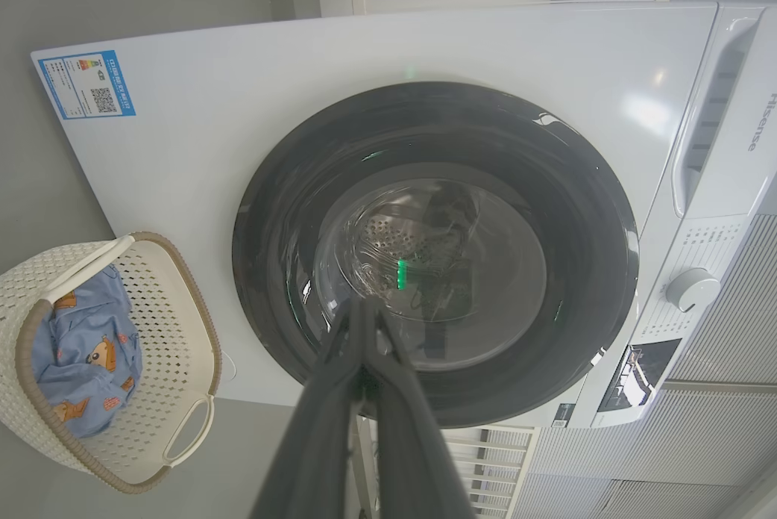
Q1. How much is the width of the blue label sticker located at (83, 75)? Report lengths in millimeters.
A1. Around 63 mm

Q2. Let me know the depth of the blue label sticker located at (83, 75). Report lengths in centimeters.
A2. Around 36.9 cm

